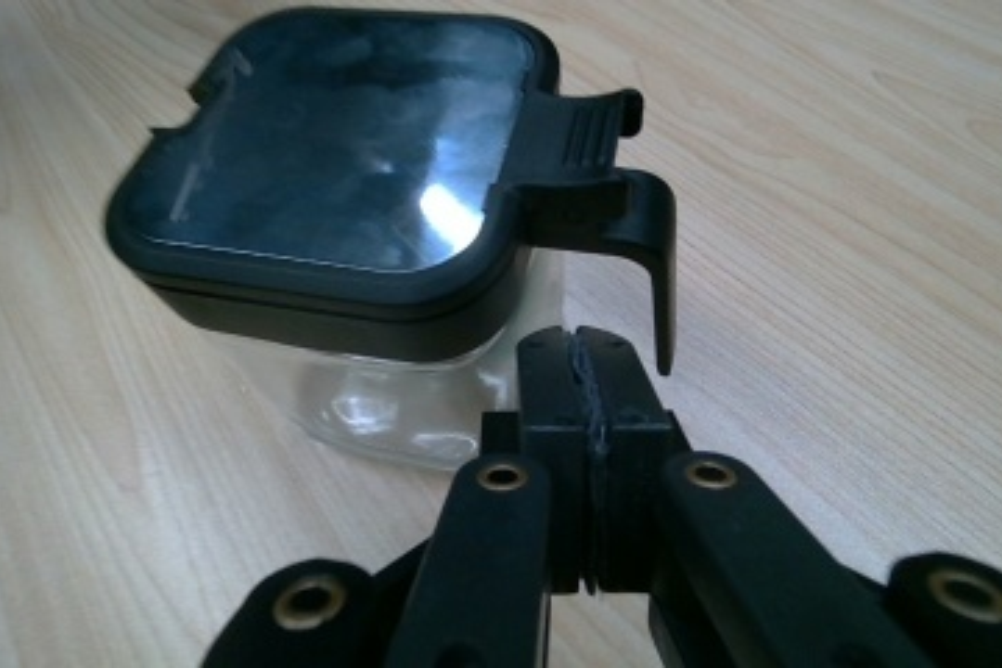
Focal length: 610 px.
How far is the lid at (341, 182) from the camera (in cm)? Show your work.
Physical span ≈ 9.8 cm
Opposite edges: (129, 173), (668, 198)
Apparent span = √((668 − 129)² + (198 − 173)²) = 540 px
Depth = focal length × physical span ÷ apparent span = 610 × 9.8 ÷ 540 = 11.1 cm
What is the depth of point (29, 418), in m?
0.185
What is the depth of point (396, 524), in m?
0.161
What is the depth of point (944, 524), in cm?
15.1
